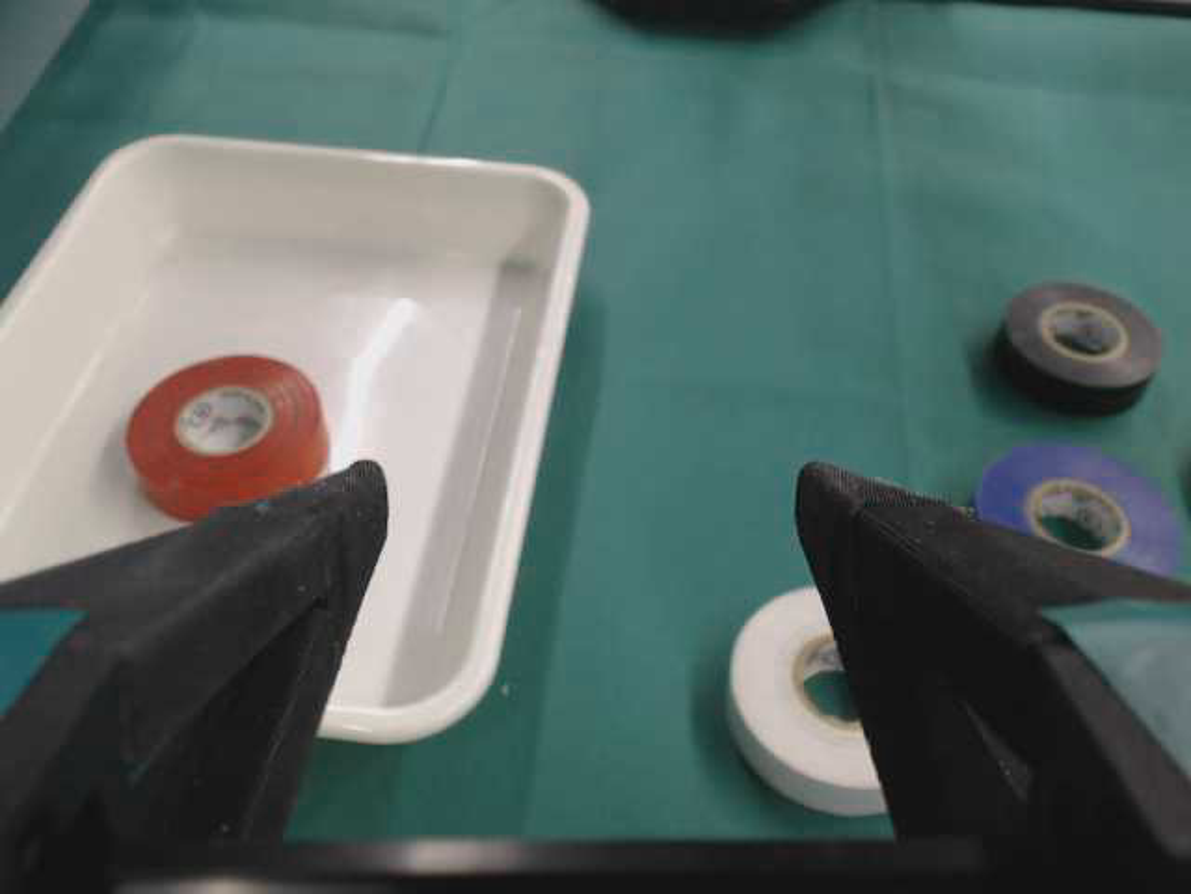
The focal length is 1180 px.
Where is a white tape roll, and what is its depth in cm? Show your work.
Position in the image: (812, 755)
Edge pixels: (759, 611), (822, 810)
Span in the image = √((822 - 759)² + (810 - 611)²) = 209 px
Actual span ≈ 6.8 cm
Distance = focal length · actual span / span in the image = 1180 · 6.8 / 209 = 38.4 cm
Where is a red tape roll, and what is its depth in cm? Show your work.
Position in the image: (229, 433)
Edge pixels: (133, 461), (319, 402)
Span in the image = √((319 - 133)² + (461 - 402)²) = 195 px
Actual span ≈ 7.2 cm
Distance = focal length · actual span / span in the image = 1180 · 7.2 / 195 = 43.6 cm
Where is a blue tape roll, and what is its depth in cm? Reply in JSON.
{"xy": [1044, 485], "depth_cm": 44.7}
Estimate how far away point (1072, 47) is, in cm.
70.6
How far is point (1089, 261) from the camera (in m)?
0.57
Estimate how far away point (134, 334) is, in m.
0.52
